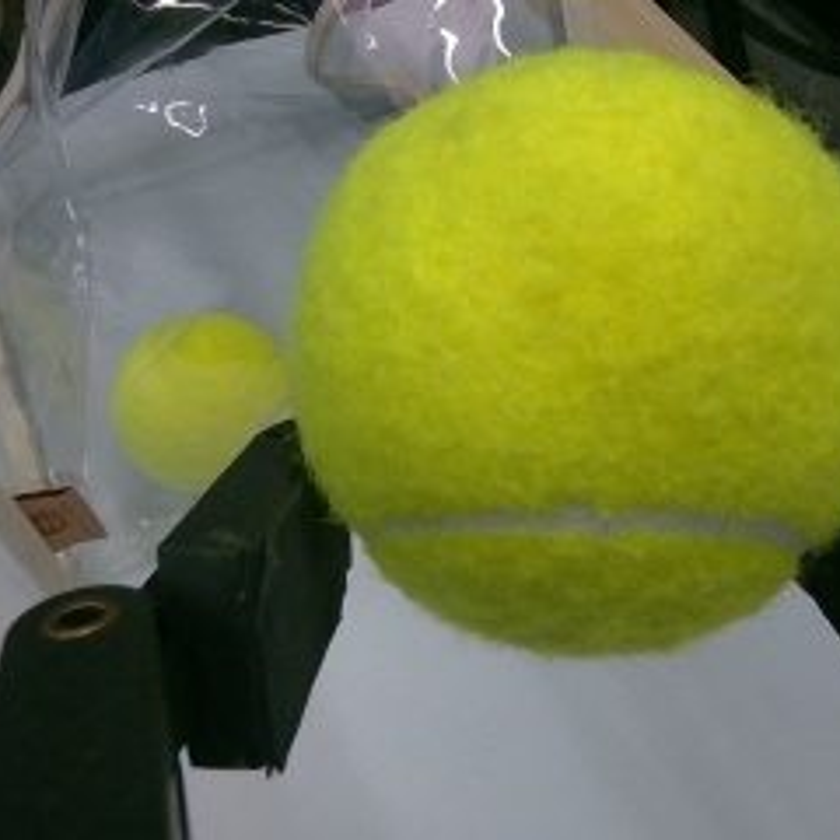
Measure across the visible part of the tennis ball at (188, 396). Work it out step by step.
Actual span ≈ 6.1 cm
Edges: (130, 455), (256, 329)
Span in pixels = √((256 − 130)² + (455 − 329)²) = 178 px
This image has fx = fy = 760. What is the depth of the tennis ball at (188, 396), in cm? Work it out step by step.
Depth = focal length × actual span ÷ span in pixels = 760 × 6.1 ÷ 178 = 26.0 cm
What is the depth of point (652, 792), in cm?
25.8
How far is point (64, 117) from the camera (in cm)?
37.3
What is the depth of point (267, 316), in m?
0.347
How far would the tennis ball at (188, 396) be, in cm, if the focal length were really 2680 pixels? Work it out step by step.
Depth = focal length × actual span ÷ span in pixels = 2680 × 6.1 ÷ 178 = 91.8 cm
